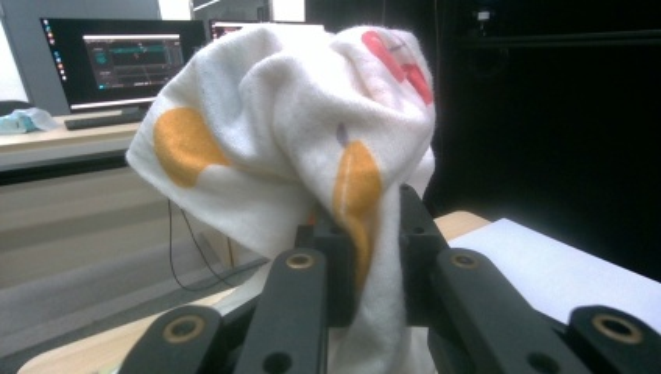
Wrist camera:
| distance from point <546, 89> to point <392, 250> (m) | 1.34 |
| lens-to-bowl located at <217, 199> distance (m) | No bowl in view. |
| range point <574, 179> to point <618, 278> (m) | 0.72 |
| cloth in frame | 1. |
